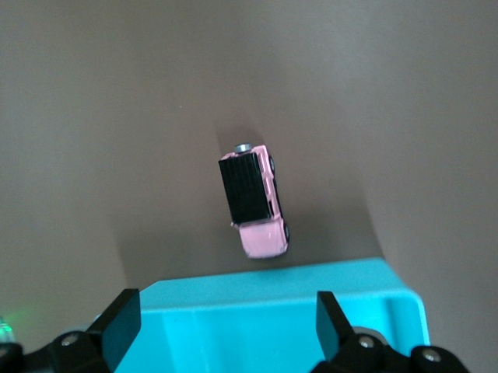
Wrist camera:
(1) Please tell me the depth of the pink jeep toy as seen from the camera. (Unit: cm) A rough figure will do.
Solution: Around 31 centimetres
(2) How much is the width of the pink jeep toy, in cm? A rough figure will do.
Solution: Around 5 centimetres
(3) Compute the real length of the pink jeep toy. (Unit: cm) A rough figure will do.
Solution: Around 13 centimetres
